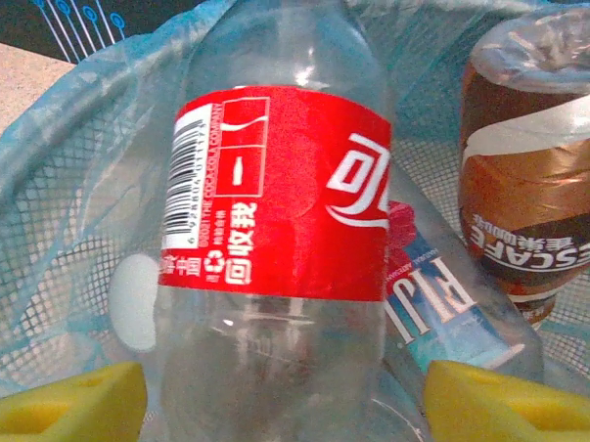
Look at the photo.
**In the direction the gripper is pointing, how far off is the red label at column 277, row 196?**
about 23 millimetres

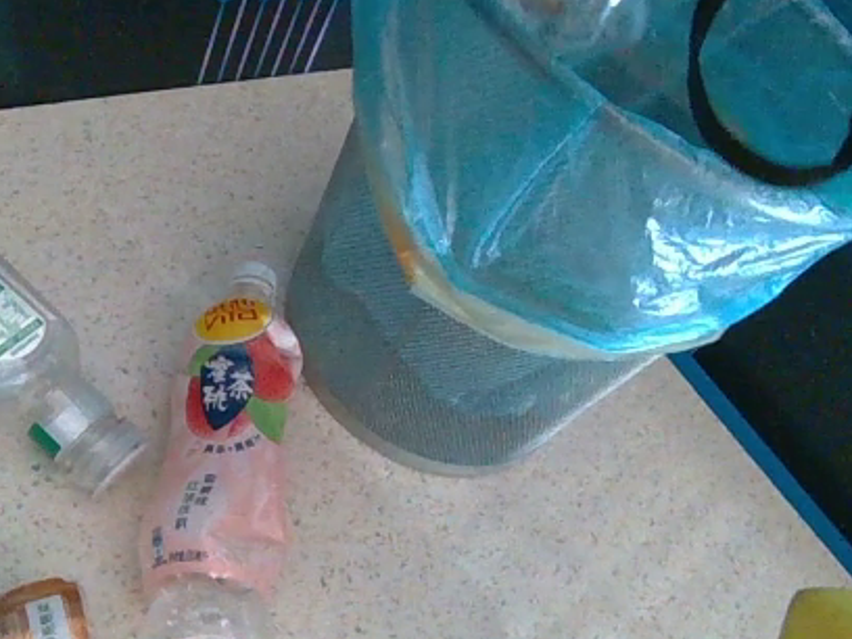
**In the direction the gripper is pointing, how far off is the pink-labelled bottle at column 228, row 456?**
about 263 millimetres

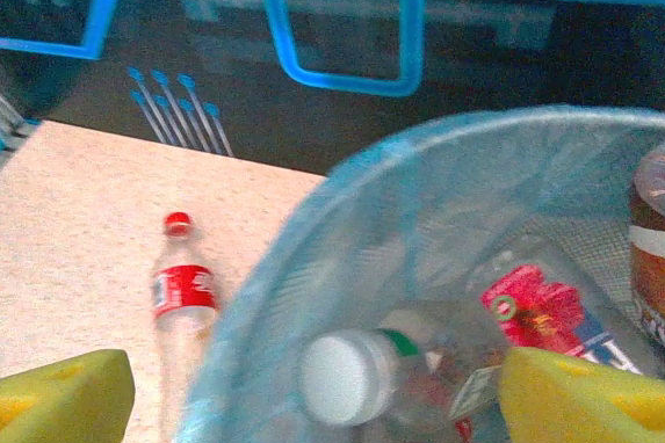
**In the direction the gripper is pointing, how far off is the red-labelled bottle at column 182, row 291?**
about 278 millimetres

